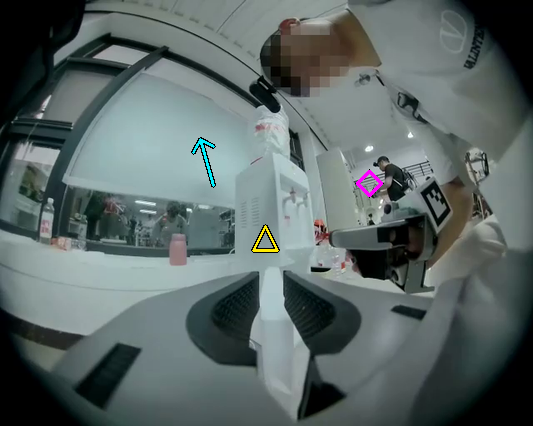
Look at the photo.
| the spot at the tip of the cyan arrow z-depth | 96 cm |
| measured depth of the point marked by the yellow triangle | 45 cm |
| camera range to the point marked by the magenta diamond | 596 cm |
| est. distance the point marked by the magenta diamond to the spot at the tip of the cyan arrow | 813 cm |
